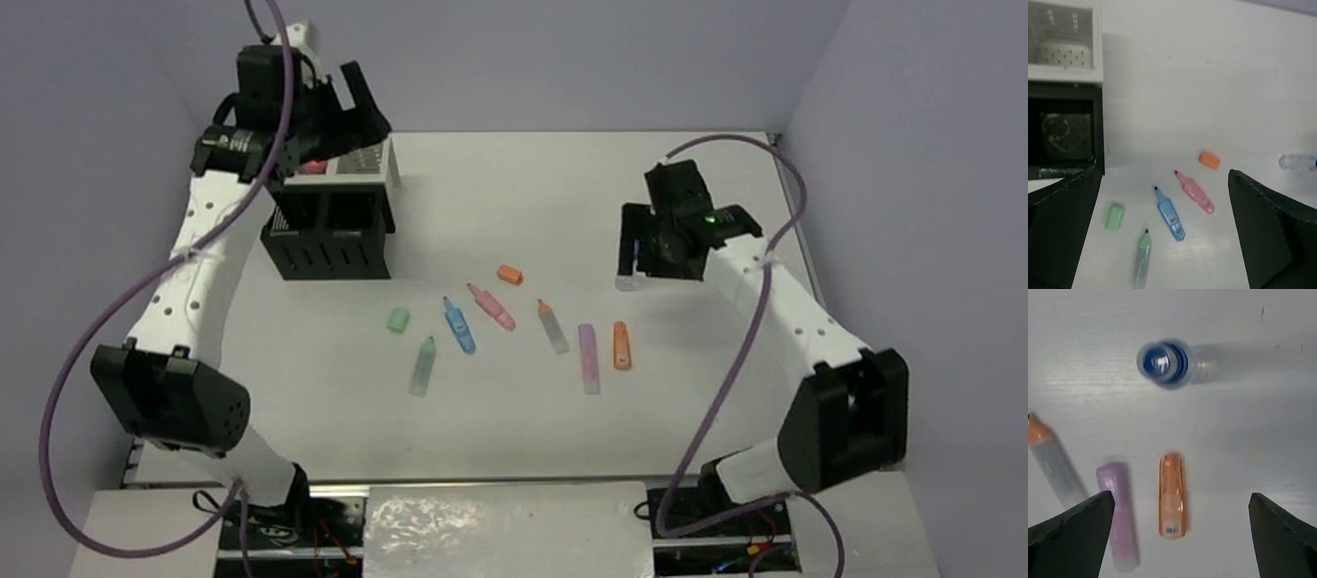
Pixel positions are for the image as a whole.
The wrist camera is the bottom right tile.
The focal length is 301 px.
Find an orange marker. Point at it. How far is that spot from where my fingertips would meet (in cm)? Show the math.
Where the fingertips would meet: at (1179, 499), depth ≈ 14.9 cm
Orange marker: at (1171, 496), depth ≈ 28.5 cm
Ahead = object depth − fingertip depth = 28.5 − 14.9 = 13.6 cm
Right of the fingertips ≈ -1.3 cm
Down from the fingertips ≈ 1.4 cm
Straight-line distance = √(ahead² + right² + down²) = √(13.6² + (-1.3)² + 1.4²) = 13.7 cm
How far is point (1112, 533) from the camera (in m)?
0.304
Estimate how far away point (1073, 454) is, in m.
0.291
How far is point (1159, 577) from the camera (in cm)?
32.4
